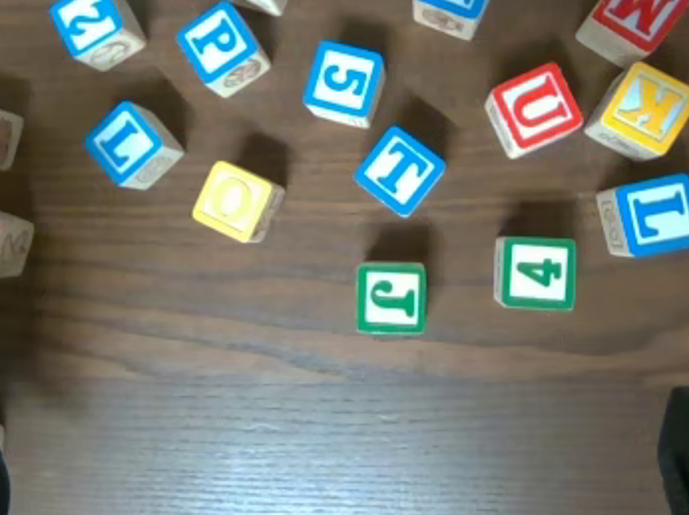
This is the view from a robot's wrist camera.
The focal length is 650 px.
For the jaws to reach the yellow cube at pixel column 646, row 108, they need to travel 14.0 cm right, 0.5 cm up and 19.6 cm forward.
